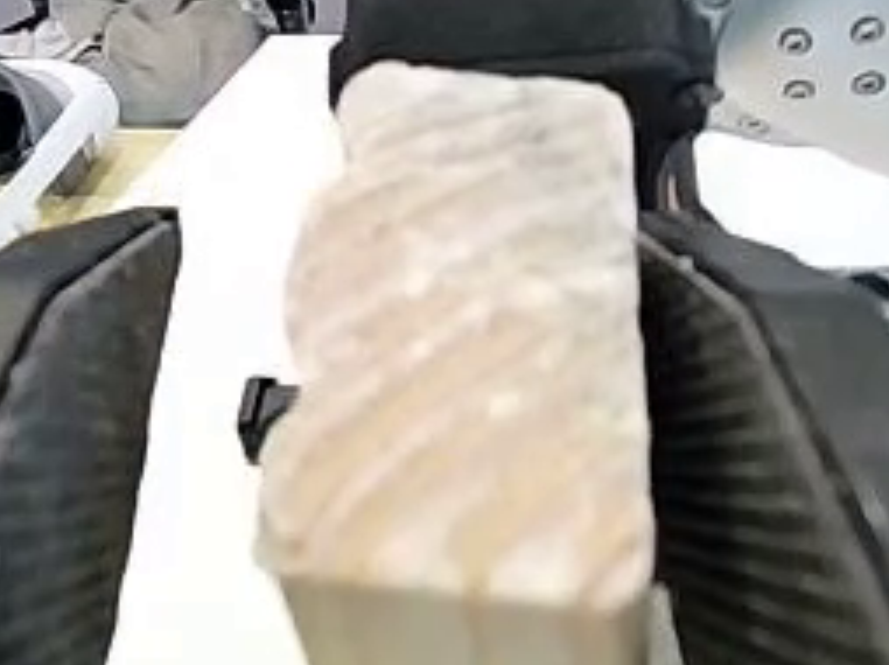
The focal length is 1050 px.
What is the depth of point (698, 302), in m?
0.078
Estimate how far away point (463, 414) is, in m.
0.067
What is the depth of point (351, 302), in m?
0.075
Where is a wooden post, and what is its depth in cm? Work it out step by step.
Location: (456, 516)
Edge pixels: (260, 544), (652, 544)
Size in pixels = 652 − 260 = 392 px
Physical size ≈ 2.4 cm
Depth = focal length × physical size ÷ size in pixels = 1050 × 2.4 ÷ 392 = 6.4 cm
